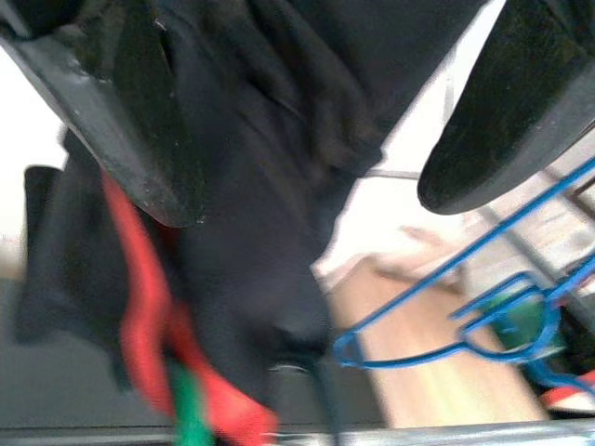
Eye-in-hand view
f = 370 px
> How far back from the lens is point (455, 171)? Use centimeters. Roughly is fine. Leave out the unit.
9
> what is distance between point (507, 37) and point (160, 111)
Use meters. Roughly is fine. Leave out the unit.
0.07
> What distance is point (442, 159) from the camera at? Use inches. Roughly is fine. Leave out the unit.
4
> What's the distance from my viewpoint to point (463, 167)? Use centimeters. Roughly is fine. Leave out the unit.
8
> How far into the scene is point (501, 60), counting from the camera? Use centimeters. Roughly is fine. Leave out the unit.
7
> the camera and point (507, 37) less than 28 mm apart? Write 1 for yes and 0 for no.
0
